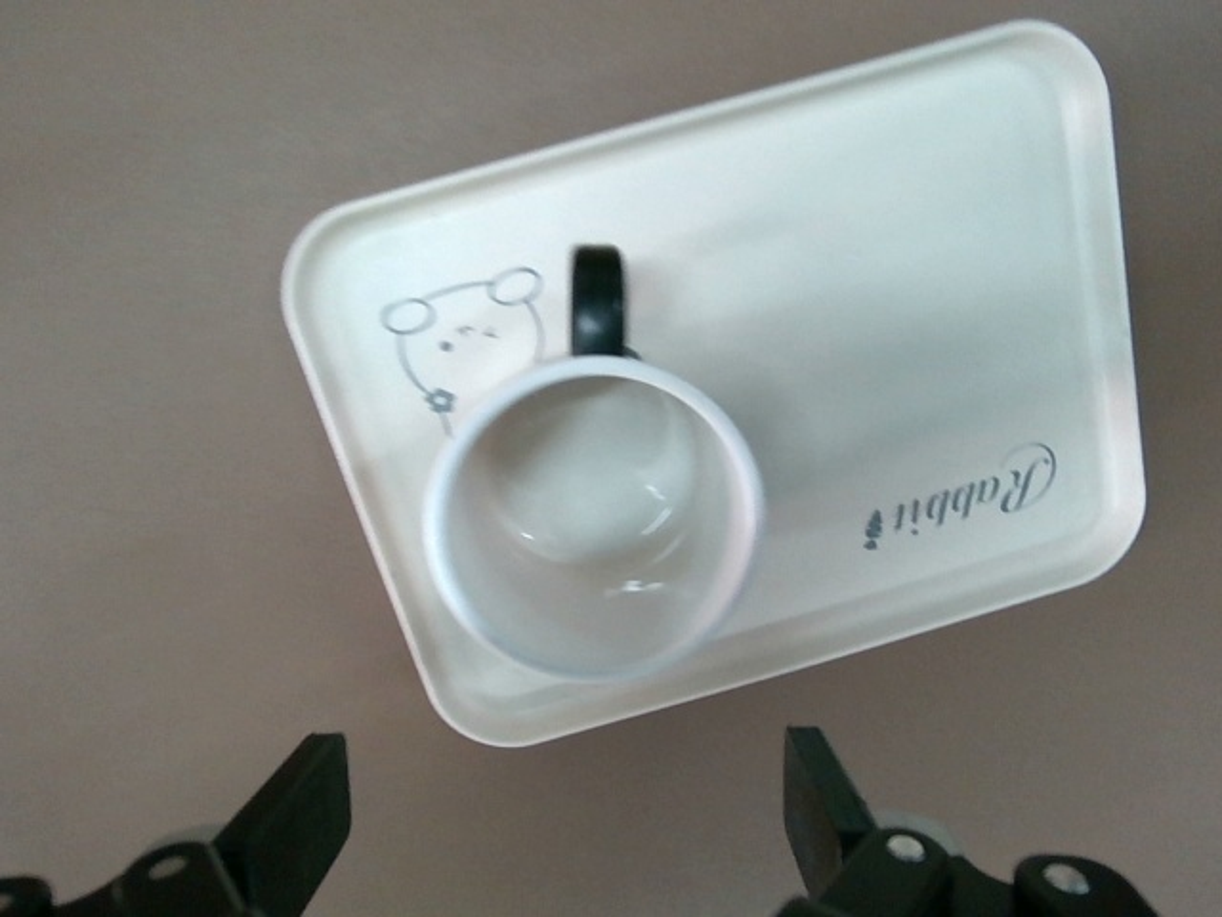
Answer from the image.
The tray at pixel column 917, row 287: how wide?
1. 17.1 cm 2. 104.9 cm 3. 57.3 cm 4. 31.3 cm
4.
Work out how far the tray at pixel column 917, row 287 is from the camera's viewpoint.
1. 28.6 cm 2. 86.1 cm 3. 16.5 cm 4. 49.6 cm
1.
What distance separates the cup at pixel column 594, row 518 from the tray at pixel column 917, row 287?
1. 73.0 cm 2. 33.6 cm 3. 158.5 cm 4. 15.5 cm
4.
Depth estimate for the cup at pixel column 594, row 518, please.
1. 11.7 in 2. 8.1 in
1.
